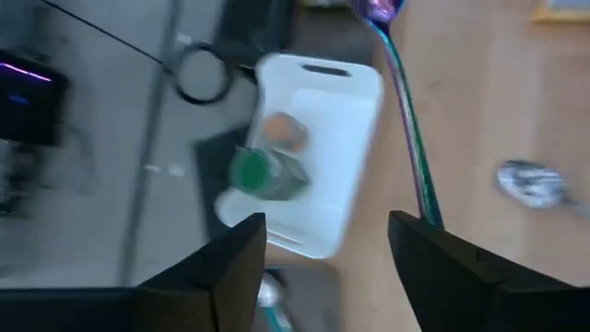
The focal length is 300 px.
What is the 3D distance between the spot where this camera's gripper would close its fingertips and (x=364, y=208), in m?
0.253

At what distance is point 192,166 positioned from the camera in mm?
1516

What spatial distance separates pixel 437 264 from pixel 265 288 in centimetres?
31.6

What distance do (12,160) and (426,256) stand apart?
112.67 inches

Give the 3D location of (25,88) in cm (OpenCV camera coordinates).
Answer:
(-164.2, -48.3, 178.4)

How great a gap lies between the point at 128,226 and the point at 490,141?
177.4 centimetres

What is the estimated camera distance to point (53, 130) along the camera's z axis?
190.4cm

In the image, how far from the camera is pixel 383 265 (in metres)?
0.337

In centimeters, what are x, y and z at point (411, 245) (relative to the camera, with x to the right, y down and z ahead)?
(3.3, 2.2, 8.7)

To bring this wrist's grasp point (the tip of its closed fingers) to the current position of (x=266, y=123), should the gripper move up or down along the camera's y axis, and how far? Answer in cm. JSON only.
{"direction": "up", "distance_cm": 7.1}

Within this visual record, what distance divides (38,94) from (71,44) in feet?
1.386

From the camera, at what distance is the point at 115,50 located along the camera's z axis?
1833 millimetres

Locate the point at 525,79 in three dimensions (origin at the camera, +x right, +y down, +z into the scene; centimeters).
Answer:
(23.7, -9.3, 30.7)

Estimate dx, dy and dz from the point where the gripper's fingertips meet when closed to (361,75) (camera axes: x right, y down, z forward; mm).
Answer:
(56, -115, 194)

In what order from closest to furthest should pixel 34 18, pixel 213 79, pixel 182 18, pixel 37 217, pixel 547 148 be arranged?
pixel 547 148
pixel 213 79
pixel 182 18
pixel 37 217
pixel 34 18

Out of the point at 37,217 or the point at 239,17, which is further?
the point at 37,217

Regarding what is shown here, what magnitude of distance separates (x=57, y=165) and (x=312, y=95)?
7.217 feet

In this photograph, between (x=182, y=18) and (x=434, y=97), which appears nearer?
(x=434, y=97)

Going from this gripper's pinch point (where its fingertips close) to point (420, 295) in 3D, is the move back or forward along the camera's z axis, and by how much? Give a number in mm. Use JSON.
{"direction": "back", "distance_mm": 26}

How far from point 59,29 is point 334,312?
8.794 ft

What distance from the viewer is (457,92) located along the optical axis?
0.329 m

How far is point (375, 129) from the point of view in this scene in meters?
0.356

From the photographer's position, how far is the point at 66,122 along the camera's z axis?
1.931m

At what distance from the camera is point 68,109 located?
193.7 cm

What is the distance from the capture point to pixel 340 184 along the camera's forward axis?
0.362 meters

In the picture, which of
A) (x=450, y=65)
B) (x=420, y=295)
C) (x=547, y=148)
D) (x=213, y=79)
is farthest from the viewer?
(x=213, y=79)
